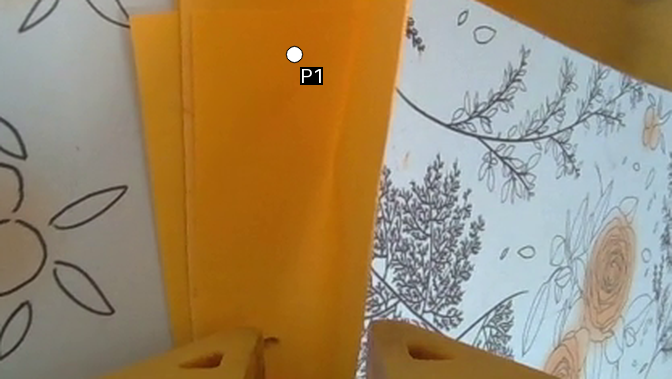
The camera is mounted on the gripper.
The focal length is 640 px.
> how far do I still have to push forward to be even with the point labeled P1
approximately 1.1 cm
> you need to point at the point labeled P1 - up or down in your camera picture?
up
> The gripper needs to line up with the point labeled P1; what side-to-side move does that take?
left by 0.3 cm
